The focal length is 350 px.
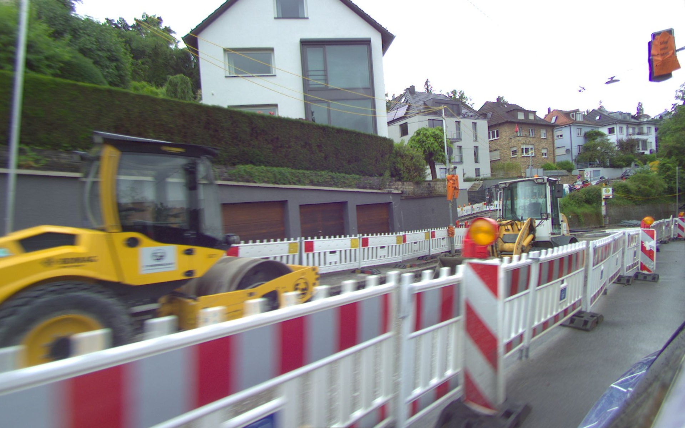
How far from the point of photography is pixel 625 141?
65.3m

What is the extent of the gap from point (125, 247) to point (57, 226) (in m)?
0.94

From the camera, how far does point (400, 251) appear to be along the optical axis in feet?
39.6

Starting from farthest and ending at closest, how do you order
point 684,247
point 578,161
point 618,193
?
point 578,161
point 618,193
point 684,247

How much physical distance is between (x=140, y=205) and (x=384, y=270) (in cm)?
770

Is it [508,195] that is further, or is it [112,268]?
[508,195]

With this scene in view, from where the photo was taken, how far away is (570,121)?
61.1 meters

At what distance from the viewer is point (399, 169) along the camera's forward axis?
15852mm

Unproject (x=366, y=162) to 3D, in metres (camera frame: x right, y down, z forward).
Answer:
(1.11, -1.79, 13.96)

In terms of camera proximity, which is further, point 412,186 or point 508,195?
point 412,186

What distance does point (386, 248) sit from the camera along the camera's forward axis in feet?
38.0

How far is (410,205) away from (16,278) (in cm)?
1349

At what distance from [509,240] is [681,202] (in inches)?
1845

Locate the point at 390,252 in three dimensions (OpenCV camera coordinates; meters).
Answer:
(1.72, 1.35, 11.67)

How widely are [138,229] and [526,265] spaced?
279 inches

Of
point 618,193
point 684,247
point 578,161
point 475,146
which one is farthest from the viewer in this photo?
point 578,161

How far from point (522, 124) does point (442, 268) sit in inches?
2094

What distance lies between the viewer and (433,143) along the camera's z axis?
17268mm

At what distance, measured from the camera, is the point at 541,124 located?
55.9m

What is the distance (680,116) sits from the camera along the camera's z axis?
146 feet

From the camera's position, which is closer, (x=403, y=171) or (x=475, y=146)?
(x=403, y=171)

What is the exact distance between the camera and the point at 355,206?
12.9 metres

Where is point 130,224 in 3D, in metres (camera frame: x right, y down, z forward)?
(-2.42, 0.16, 4.13)
